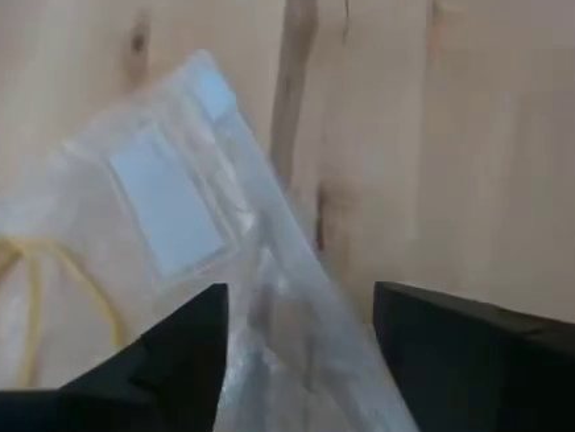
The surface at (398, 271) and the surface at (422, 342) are 1.7 inches apart.
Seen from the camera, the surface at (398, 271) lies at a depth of 4.8 inches.
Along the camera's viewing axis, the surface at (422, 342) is 3.2 inches out.
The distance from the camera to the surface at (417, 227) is 4.9 inches.
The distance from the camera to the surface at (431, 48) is 5.3 inches.
